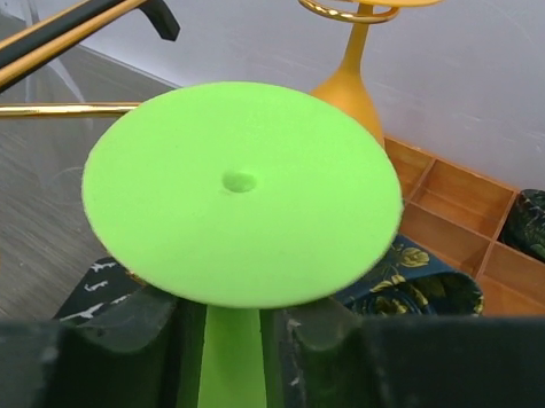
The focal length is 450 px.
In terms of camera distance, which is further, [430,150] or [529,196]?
[430,150]

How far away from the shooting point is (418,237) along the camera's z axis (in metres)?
0.46

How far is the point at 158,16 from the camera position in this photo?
233 millimetres

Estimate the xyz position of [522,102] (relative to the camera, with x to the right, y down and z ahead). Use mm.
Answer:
(236, -97, 441)

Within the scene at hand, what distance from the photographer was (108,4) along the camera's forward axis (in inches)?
8.02

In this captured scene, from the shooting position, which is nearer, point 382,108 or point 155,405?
point 155,405

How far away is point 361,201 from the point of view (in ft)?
0.35

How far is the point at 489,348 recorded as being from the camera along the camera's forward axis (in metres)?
0.04

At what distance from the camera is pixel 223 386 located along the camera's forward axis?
0.13 m

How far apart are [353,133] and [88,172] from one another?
2.71 inches

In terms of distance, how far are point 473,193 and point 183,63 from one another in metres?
0.42

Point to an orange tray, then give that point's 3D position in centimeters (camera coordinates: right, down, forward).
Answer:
(451,202), at (19.6, -0.2, 51.2)

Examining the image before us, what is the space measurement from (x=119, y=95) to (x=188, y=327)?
580 mm

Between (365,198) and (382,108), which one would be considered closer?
(365,198)

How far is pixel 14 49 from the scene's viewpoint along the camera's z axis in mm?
162

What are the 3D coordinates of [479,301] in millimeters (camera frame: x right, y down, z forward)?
(149, 71, 338)

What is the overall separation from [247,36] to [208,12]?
63mm

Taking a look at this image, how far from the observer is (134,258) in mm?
89

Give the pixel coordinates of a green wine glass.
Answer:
(242, 202)
